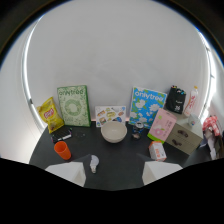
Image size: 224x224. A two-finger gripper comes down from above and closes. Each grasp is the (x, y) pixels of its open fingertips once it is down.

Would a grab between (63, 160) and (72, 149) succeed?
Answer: No

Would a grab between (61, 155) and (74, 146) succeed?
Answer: No

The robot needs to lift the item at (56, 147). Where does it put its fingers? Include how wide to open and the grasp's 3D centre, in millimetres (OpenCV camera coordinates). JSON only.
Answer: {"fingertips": [[56, 154], [68, 145]], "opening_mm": 90, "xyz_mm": [-252, 189, 362]}

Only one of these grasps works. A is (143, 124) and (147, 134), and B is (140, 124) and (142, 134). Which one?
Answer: B

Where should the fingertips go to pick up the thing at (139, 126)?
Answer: [[131, 126], [144, 130]]

